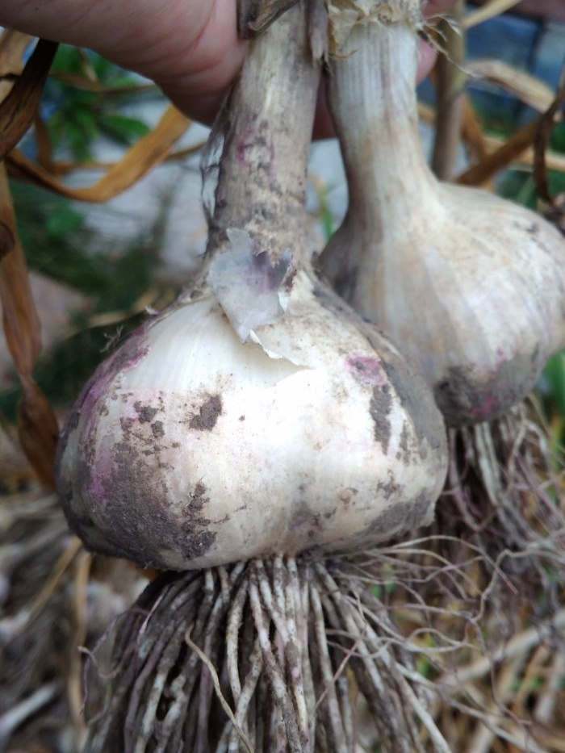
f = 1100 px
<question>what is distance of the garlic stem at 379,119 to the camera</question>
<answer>217 millimeters.</answer>
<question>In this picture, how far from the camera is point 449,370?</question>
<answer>212 millimeters.</answer>
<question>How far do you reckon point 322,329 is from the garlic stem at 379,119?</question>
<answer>49 millimeters.</answer>
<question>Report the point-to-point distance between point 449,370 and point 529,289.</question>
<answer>23 millimeters.</answer>
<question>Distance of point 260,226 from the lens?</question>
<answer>206 millimeters.</answer>
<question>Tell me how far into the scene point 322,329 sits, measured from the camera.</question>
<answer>195 millimeters.</answer>
